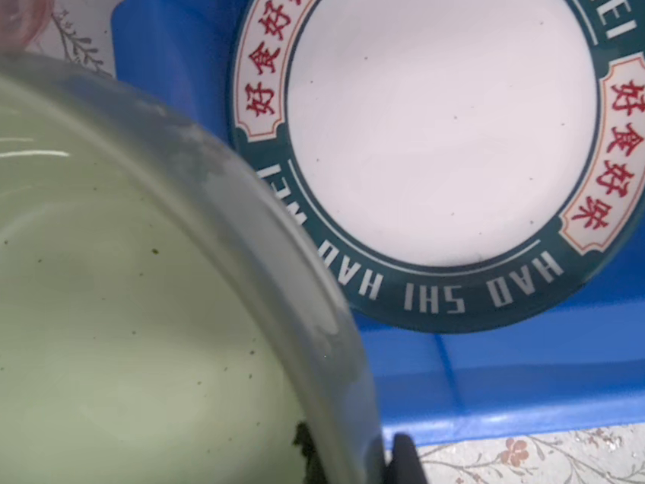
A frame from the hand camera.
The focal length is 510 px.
Operator: Is the spot at pixel [347, 442] nearer than 100 millimeters to the camera or not?
Robot: Yes
Operator: Which is the far one, the spot at pixel [332, 428] or the spot at pixel [512, 23]?
Robot: Looks like the spot at pixel [512, 23].
Operator: For the log: distance between the spot at pixel [635, 160] and the spot at pixel [512, 23]?
Robot: 83 millimeters
Operator: Estimate how far from the lens the spot at pixel [292, 202] is.
Robot: The camera is 245 millimeters from the spot at pixel [292, 202].
